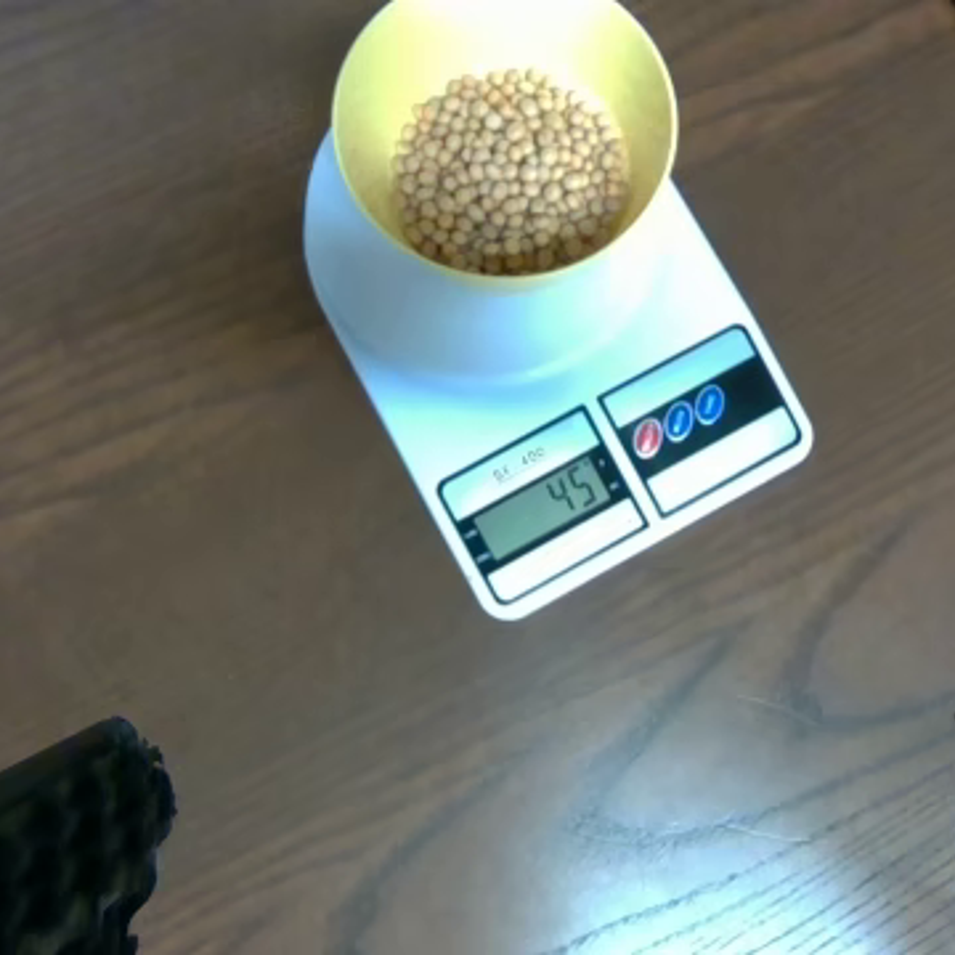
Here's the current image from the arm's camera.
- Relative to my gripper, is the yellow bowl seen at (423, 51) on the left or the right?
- From what I can see, left.
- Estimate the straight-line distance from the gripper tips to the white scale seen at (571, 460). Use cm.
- Approximately 25.0 centimeters.
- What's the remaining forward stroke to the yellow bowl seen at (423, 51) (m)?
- 0.290 meters ahead.
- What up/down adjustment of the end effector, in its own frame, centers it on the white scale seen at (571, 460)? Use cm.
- Move the gripper 7.2 centimeters down.
